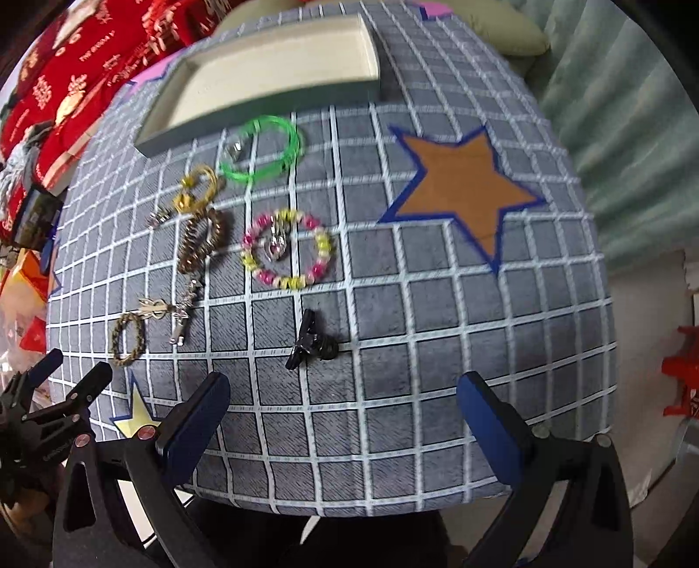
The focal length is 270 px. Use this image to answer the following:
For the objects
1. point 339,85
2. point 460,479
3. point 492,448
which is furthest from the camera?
point 339,85

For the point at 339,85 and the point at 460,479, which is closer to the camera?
the point at 460,479

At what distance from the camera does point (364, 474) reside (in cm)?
17.1

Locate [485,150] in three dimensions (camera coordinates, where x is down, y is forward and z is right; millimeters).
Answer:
(-137, 197, 132)

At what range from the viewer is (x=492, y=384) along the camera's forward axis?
0.17 metres

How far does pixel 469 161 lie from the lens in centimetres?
19.6

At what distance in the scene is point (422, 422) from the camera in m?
0.17

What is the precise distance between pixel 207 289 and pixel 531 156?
330mm

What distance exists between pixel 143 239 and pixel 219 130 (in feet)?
0.47

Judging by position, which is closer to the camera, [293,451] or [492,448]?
[492,448]

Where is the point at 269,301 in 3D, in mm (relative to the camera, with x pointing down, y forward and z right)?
(2, 195, -54)

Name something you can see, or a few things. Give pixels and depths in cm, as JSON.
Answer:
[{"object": "black clip", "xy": [313, 341], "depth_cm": 17.3}]

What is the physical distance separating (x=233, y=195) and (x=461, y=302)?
20.6 cm

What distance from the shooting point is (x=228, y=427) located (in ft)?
0.60

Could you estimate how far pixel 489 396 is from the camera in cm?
8.6

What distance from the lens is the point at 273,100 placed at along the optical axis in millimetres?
199

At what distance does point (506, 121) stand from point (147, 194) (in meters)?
0.40

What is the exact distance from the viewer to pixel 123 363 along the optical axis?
19.8 centimetres
